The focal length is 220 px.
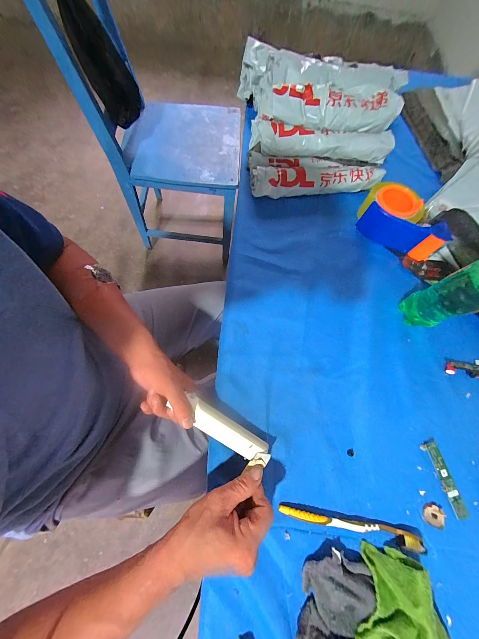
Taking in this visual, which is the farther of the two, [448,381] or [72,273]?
[448,381]

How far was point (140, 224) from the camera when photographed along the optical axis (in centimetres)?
96.2

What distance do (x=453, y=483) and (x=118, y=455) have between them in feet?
1.663

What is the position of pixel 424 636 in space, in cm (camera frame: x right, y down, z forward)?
(19.4, 33.2, 23.0)

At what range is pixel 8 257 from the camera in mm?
235

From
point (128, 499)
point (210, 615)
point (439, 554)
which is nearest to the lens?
point (210, 615)

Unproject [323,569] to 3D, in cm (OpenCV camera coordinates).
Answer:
(9.9, 29.6, 26.0)

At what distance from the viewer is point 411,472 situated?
31.4 cm

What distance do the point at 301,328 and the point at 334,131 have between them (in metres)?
0.389

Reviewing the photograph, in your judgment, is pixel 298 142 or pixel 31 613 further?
pixel 298 142

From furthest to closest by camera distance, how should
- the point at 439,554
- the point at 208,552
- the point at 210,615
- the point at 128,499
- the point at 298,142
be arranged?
the point at 298,142 > the point at 128,499 > the point at 439,554 > the point at 210,615 > the point at 208,552

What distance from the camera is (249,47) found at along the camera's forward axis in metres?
0.543

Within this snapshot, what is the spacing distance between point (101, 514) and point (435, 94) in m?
1.178

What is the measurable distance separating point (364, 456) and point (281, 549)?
16.4 cm

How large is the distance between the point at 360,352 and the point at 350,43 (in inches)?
96.05

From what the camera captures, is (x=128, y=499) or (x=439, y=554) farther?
(x=128, y=499)

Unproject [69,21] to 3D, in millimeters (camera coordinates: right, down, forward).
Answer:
(-380, -665, 490)

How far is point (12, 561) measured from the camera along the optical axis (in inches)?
27.57

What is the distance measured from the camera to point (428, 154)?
1.726 feet

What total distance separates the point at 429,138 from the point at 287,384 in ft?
2.305

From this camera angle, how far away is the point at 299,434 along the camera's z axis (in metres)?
0.323

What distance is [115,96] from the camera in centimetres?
63.7

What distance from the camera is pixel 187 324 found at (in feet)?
1.620
